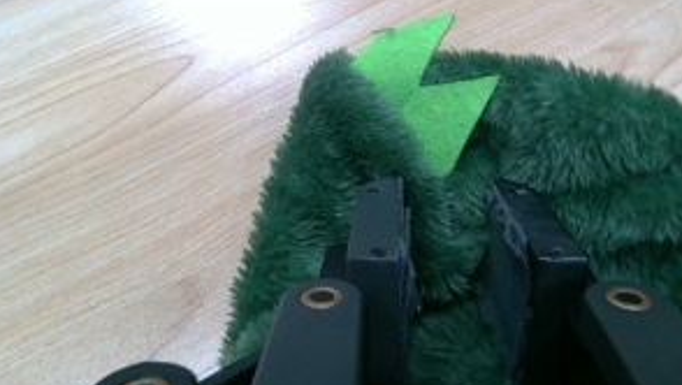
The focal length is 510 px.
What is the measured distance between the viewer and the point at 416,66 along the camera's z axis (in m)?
0.120

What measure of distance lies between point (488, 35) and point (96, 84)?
0.361ft

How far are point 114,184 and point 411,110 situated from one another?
0.246ft

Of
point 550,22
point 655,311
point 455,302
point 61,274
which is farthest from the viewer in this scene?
point 550,22

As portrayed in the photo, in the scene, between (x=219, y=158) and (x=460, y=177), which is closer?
(x=460, y=177)

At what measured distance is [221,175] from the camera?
12.9 cm

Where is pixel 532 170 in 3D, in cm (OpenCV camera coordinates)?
(3.9, -0.5, 10.0)

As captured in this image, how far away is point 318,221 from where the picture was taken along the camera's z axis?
100mm

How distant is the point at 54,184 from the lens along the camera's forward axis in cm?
13.2

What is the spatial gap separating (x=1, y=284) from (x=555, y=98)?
13.0 cm

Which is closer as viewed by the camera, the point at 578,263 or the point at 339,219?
the point at 578,263

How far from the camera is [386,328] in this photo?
0.076m

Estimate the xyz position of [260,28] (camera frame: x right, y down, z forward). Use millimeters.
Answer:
(-23, -47, 151)

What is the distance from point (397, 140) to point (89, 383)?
0.081 meters

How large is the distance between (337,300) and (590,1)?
0.422ft

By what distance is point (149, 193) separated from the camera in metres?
0.128

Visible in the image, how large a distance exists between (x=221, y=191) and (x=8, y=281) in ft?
0.166

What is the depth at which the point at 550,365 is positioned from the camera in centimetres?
7.5

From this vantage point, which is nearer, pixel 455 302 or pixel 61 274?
pixel 455 302

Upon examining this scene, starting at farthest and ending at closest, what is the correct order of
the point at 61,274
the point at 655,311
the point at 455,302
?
the point at 61,274 > the point at 455,302 > the point at 655,311

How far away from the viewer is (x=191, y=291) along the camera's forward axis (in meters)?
0.115

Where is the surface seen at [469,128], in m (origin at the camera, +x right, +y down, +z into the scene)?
(0.028, -0.014, 0.109)

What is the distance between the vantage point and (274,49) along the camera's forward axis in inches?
5.79
